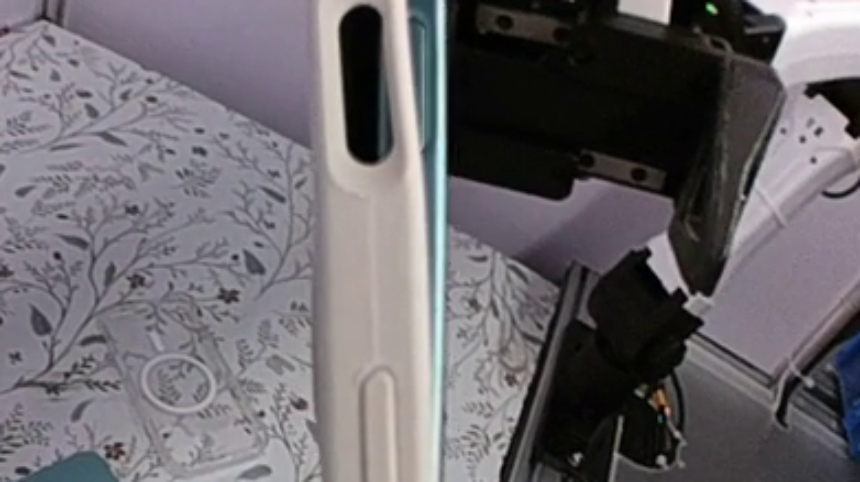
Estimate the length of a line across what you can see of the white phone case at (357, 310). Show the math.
Actual span ≈ 1.1 cm
Edges: (315, 312), (429, 309)
Span in pixels = √((429 - 315)² + (312 - 309)²) = 114 px
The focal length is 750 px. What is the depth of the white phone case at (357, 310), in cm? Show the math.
Depth = focal length × actual span / span in pixels = 750 × 1.1 / 114 = 7.2 cm
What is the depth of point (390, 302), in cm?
6.9
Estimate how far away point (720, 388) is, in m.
0.765
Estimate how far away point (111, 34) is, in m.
0.854
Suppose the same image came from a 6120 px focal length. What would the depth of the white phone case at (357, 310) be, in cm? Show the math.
Depth = focal length × actual span / span in pixels = 6120 × 1.1 / 114 = 59.1 cm
